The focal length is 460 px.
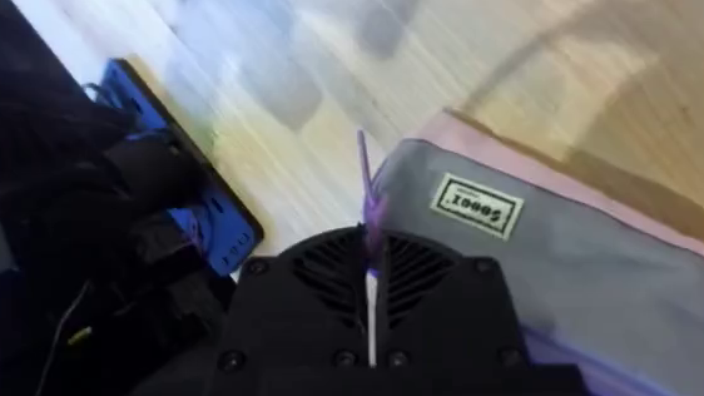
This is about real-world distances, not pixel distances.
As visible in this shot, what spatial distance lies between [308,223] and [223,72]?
0.428ft

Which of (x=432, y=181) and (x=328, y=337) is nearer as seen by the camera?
(x=328, y=337)

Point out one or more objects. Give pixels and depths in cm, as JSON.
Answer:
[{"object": "grey side panel", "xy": [563, 278], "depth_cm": 21.0}]

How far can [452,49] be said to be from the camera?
253 millimetres

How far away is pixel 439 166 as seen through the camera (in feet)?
0.762

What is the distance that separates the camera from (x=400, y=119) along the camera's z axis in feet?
0.929

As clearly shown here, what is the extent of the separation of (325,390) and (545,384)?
4.9 cm

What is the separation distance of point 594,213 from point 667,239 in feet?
0.114

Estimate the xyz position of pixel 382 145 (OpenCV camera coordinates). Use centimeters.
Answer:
(2.0, -3.4, 29.5)

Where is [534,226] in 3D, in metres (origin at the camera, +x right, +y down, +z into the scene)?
(0.087, 0.014, 0.217)

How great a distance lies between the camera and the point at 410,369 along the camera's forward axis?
0.106 m

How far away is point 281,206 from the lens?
1.174 feet

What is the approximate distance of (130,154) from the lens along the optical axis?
1.168ft

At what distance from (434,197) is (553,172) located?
0.059 metres

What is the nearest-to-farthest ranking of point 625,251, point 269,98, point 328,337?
point 328,337, point 625,251, point 269,98

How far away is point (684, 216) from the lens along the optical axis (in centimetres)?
21.9

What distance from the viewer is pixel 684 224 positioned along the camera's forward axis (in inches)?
8.67

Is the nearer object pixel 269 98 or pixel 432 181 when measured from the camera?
pixel 432 181
